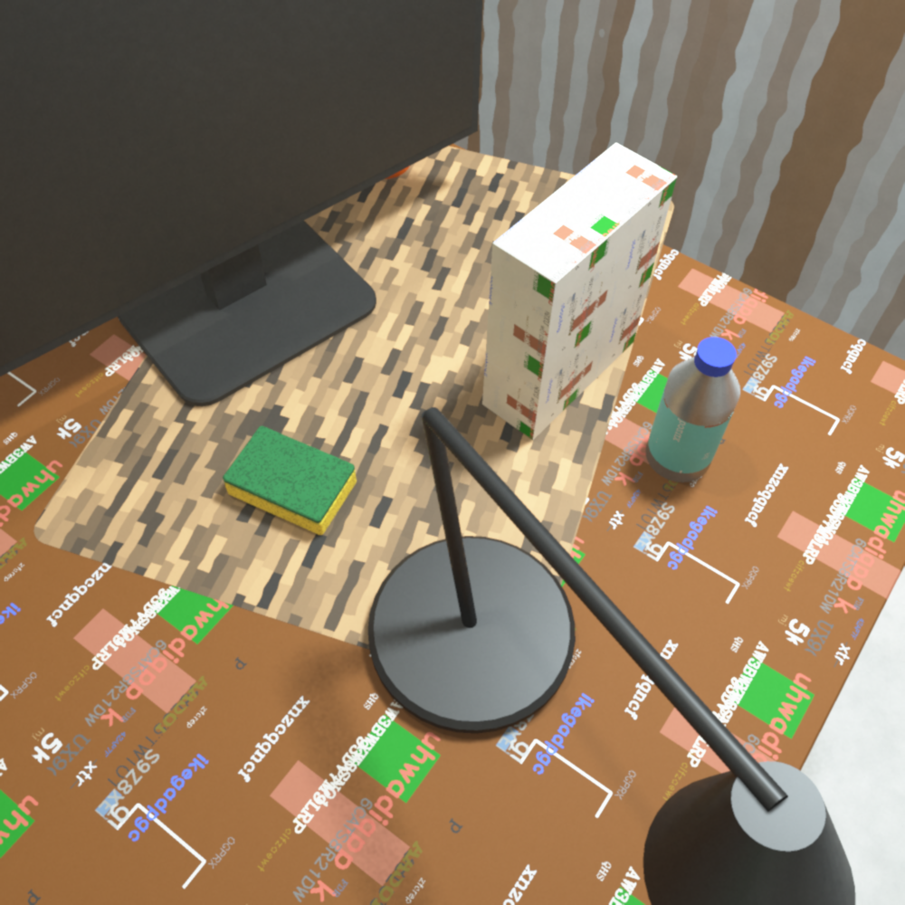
the bottle at 694,413 observed depth	77.1 centimeters
lens-to-box at 572,287 distance	73.6 centimeters
measured depth of the monitor at 209,167	80.7 centimeters
